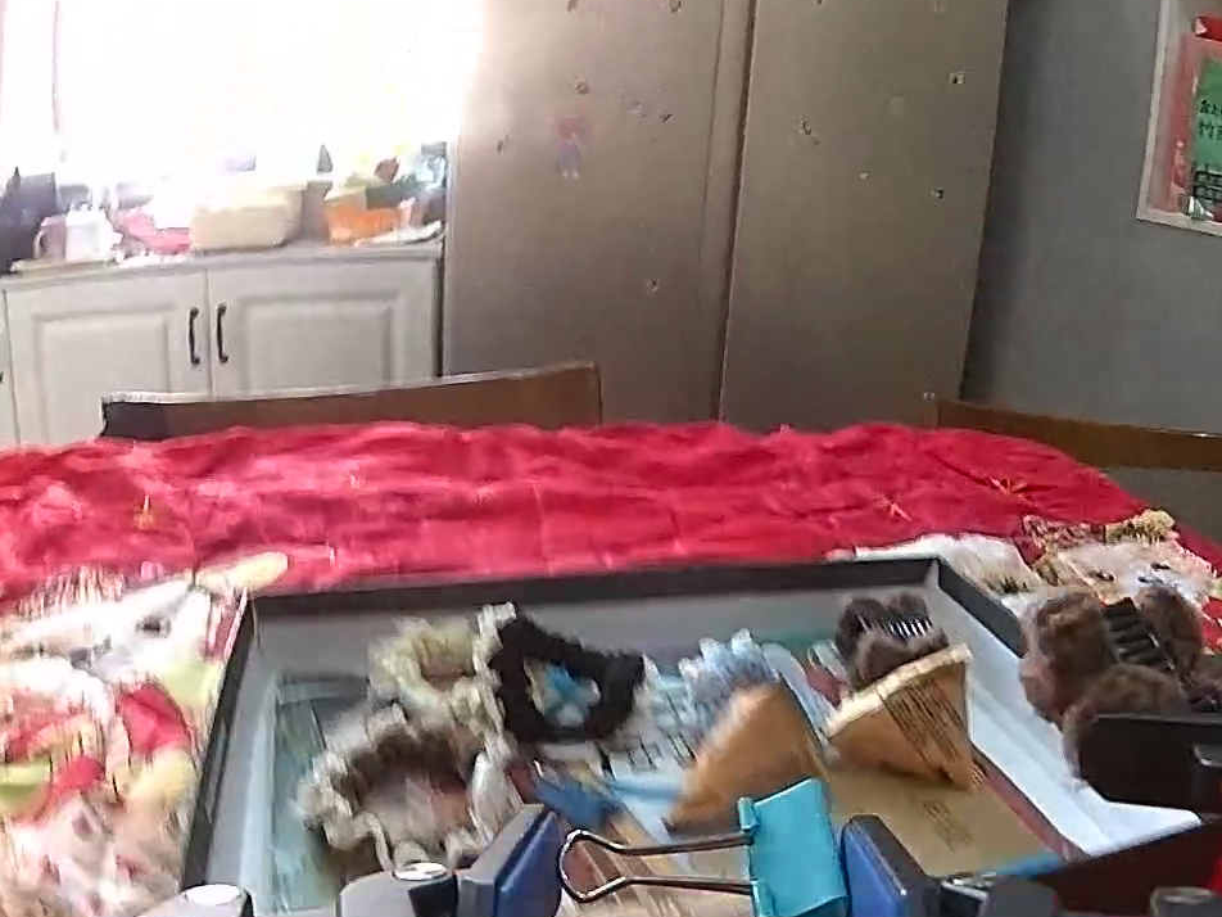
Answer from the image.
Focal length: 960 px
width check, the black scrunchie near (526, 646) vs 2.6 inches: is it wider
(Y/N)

N.

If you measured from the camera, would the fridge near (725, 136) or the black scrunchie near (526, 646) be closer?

The black scrunchie.

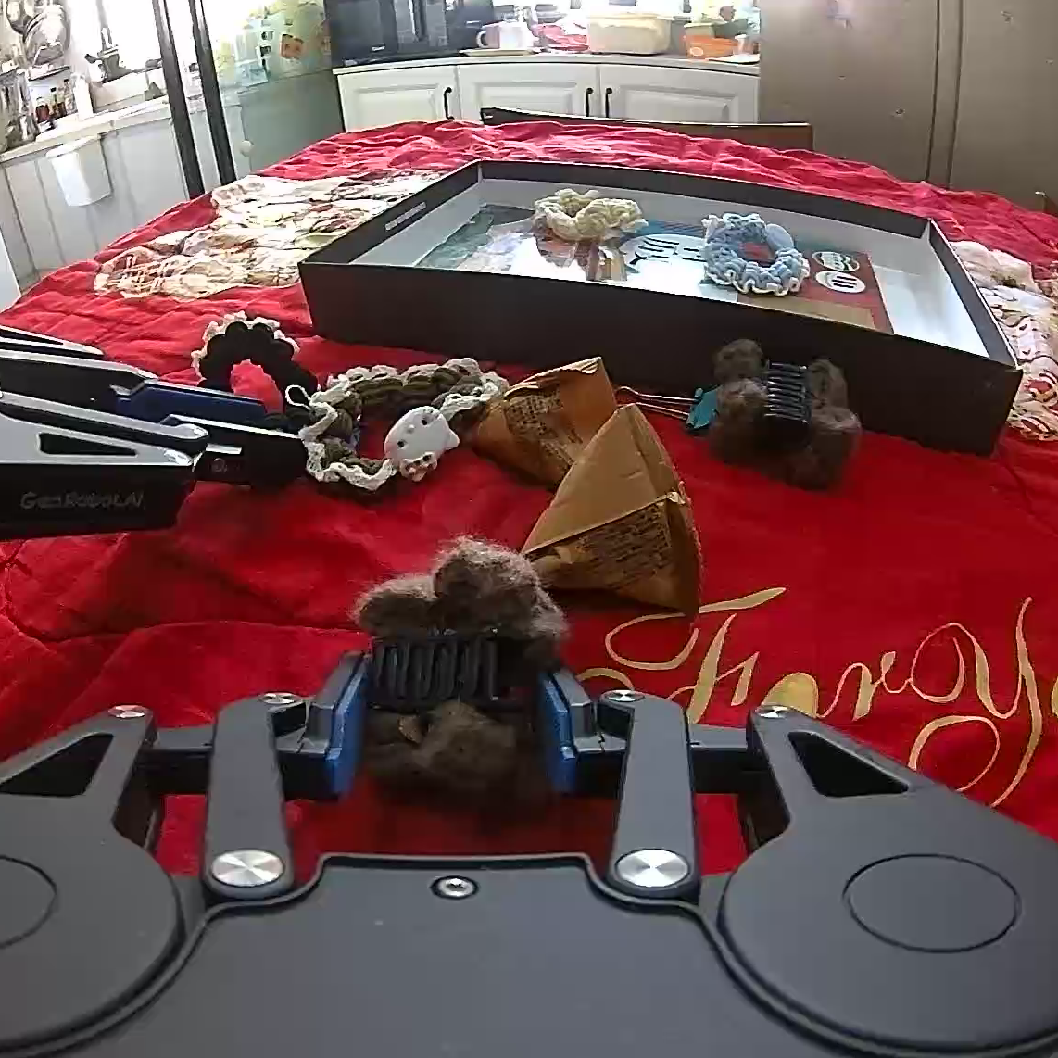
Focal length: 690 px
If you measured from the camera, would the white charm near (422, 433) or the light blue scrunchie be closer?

The white charm.

